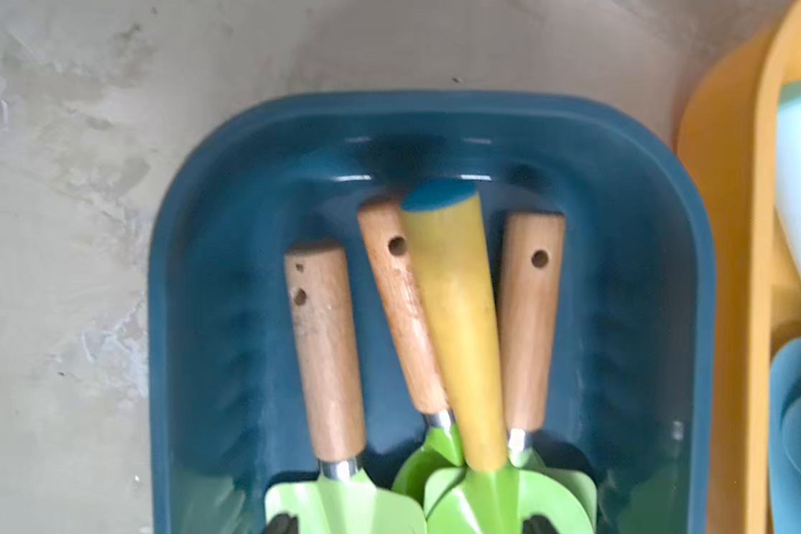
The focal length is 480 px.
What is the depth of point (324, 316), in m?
0.173
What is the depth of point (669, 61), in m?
0.192
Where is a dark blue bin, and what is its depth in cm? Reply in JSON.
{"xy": [635, 431], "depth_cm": 17.2}
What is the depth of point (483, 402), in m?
0.168
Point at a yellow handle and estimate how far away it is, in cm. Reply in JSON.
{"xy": [444, 225], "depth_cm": 14.4}
